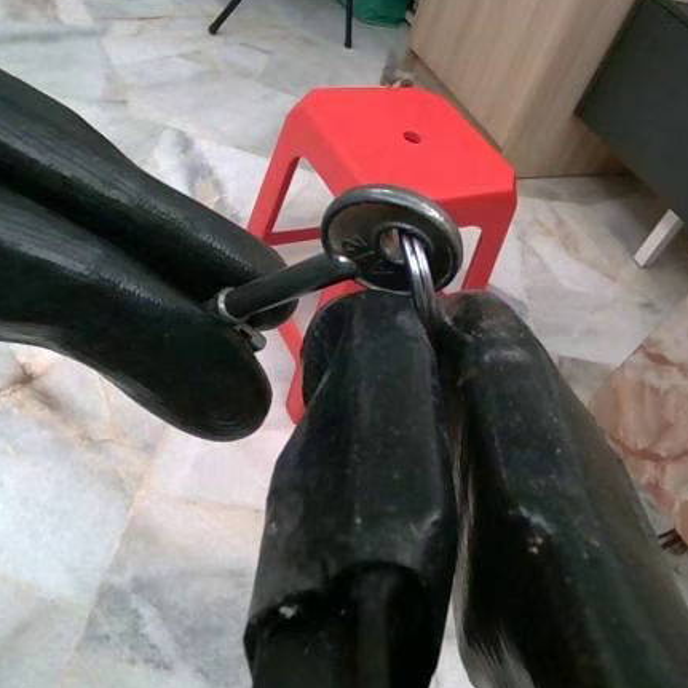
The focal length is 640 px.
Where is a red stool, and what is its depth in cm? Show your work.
Position in the image: (367, 136)
Edges: (274, 151), (514, 205)
Span in the image = √((514 − 274)² + (205 − 151)²) = 246 px
True span ≈ 35.4 cm
Depth = focal length × true span ÷ span in the image = 640 × 35.4 ÷ 246 = 92.1 cm
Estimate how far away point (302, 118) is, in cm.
86.3
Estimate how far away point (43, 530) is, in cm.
79.4
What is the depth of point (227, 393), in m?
0.097
